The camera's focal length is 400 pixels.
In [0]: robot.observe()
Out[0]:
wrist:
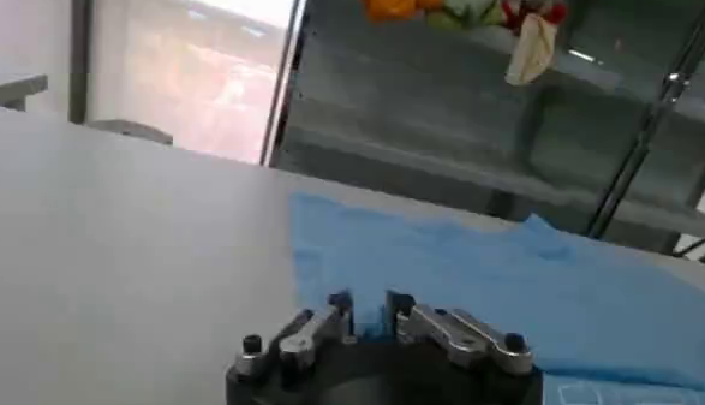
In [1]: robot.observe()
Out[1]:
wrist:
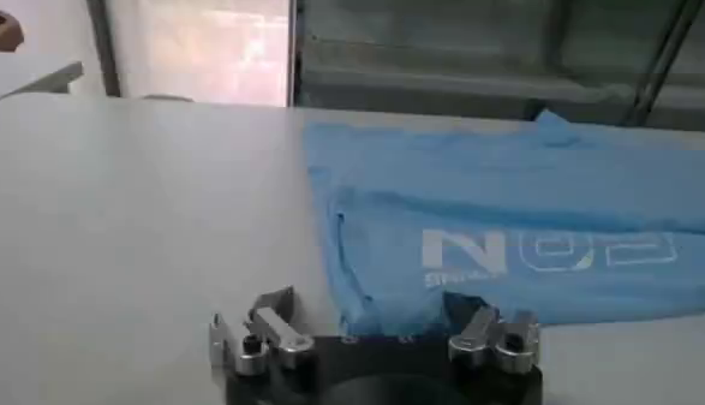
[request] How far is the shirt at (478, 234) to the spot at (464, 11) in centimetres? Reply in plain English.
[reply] Approximately 128.4 cm.
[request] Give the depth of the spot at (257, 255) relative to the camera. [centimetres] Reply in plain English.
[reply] Roughly 25.7 cm.
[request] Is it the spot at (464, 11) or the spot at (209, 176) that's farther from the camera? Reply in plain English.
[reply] It would be the spot at (464, 11).
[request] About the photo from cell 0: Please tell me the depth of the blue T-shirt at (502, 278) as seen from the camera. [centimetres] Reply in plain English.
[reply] Depth: 39.2 cm.
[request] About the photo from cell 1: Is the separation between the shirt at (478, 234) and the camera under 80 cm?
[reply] Yes.
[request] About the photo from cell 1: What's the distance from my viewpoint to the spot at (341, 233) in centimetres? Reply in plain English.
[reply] Somewhere near 28.7 cm.
